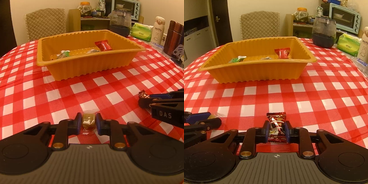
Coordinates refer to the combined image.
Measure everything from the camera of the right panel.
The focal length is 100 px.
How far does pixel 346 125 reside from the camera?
0.159m

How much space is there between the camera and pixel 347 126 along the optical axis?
0.156 meters

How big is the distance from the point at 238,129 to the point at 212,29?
128.97 inches

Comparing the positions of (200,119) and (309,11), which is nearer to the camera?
(200,119)

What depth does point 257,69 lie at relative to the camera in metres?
0.225

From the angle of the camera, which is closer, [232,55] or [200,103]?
[200,103]

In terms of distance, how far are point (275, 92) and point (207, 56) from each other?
453mm

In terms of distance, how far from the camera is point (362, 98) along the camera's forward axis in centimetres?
20.6

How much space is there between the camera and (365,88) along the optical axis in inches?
9.14

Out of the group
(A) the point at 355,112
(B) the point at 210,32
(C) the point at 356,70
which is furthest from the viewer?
(B) the point at 210,32

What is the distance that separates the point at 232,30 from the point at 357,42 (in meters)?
1.389

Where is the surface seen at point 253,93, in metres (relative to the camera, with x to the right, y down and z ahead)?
(-0.050, 0.003, 0.229)

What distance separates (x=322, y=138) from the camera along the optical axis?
0.072 m

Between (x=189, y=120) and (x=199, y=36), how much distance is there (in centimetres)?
278.8

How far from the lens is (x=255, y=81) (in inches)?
10.23

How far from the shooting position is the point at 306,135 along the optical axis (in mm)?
78

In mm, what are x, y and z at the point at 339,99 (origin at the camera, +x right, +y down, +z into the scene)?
(144, 16, 207)
